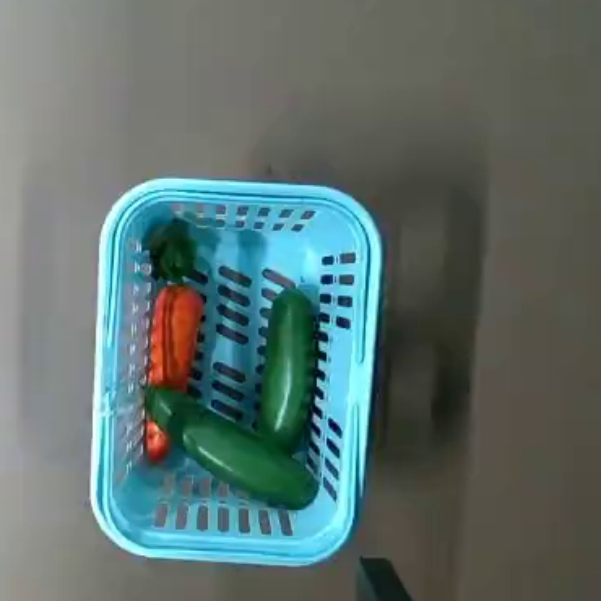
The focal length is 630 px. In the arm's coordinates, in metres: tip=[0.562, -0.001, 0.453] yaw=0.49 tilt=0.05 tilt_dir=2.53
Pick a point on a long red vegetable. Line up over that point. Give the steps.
Long red vegetable: pixel (174, 333)
Going straight down, the gripper lands at: (214, 365)
Gap right in the image: about -0.034 m
Gap up in the image: about 0.034 m
Image right, in the arm's axes = (cos(yaw), sin(yaw)) = (cos(0.49), sin(0.49)) = (0.882, 0.471)
Image up, in the arm's axes = (-sin(yaw), cos(yaw)) = (-0.471, 0.882)
Move = gap right * image right + gap up * image up = -0.034 * (0.882, 0.471) + 0.034 * (-0.471, 0.882) = (-0.046, 0.014) m
Goal = tip + move = (0.562, -0.001) + (-0.046, 0.014) = (0.516, 0.013) m
Distance to move = sqrt((-0.046)^2 + 0.014^2) = 0.048 m
Lined up already (within 0.02 m)? 0.048 >= 0.02, so no
